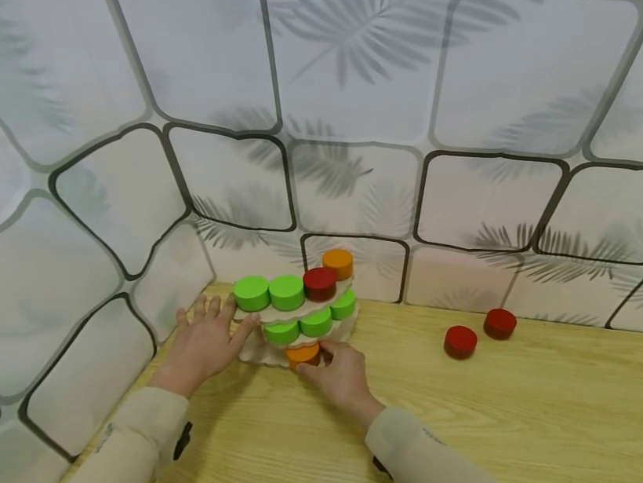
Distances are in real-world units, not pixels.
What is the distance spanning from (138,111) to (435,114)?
39.7 cm

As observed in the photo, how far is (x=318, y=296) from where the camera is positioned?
61.3 cm

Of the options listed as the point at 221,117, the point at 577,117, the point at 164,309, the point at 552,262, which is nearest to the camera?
the point at 577,117

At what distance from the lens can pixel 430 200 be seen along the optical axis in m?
0.55

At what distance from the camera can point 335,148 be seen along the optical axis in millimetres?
521

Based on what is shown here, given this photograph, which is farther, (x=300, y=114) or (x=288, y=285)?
(x=288, y=285)

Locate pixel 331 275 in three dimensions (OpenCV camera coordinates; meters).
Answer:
(0.018, 0.061, 0.622)

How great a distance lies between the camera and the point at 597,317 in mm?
658

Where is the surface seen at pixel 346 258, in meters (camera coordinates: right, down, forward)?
(0.044, 0.032, 0.641)

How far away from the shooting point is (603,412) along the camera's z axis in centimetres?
54.2

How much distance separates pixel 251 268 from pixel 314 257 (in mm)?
137

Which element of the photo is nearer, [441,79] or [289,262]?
[441,79]

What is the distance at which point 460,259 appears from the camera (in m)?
0.62

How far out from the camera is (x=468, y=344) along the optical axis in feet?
2.07

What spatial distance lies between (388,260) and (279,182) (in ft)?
0.81

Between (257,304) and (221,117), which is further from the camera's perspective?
(257,304)

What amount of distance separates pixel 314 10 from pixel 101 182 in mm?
352

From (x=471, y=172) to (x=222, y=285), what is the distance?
556 millimetres

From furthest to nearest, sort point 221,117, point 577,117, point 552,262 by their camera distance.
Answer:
point 552,262 → point 221,117 → point 577,117

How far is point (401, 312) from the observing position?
72.5 centimetres

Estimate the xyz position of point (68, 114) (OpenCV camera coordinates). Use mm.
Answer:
(-286, -161, 463)

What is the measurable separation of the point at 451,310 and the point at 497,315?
92 mm

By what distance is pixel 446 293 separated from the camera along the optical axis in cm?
69.4
